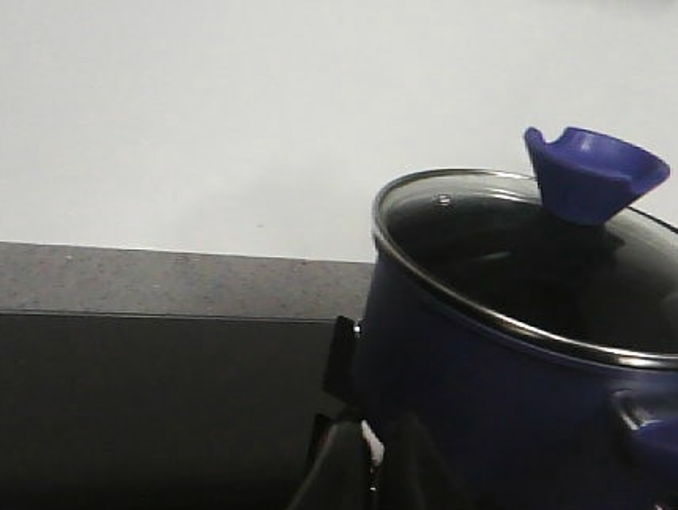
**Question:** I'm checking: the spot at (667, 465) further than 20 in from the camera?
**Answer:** no

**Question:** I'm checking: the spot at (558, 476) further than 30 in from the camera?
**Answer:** no

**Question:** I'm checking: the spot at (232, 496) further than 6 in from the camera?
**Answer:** yes

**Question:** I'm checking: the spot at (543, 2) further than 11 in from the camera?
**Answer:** yes

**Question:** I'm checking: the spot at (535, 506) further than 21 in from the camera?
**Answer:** no

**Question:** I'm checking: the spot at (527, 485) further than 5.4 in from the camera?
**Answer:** yes

